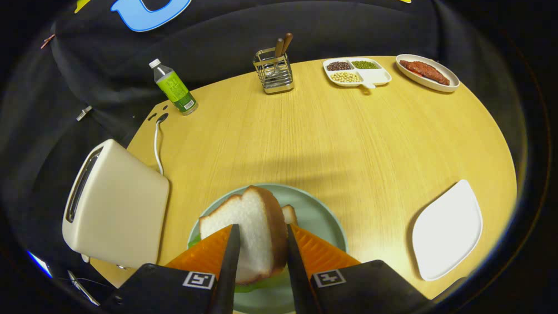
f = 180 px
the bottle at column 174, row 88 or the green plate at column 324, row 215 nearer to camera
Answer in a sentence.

The closer one is the green plate.

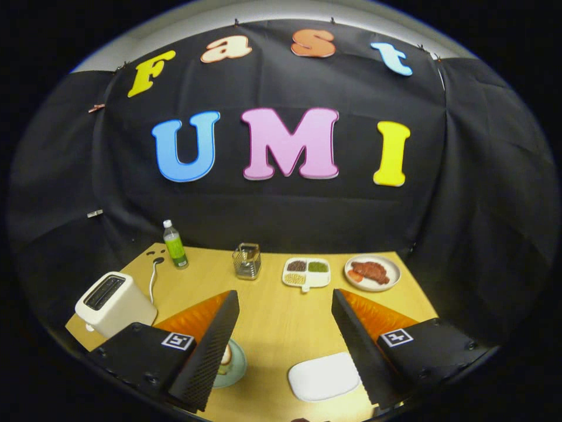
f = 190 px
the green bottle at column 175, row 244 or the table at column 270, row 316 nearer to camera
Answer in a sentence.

The closer one is the table.

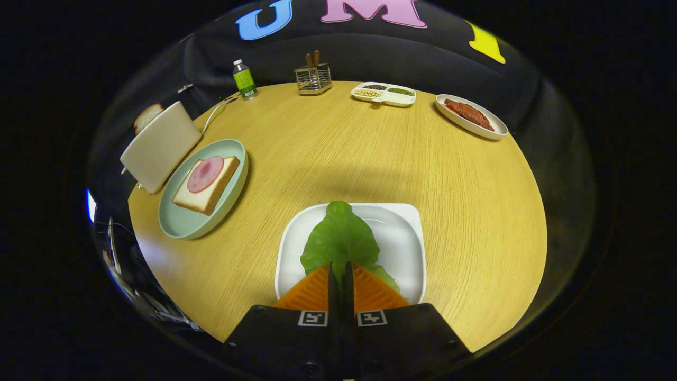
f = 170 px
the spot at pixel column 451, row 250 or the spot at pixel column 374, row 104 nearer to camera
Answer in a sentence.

The closer one is the spot at pixel column 451, row 250.

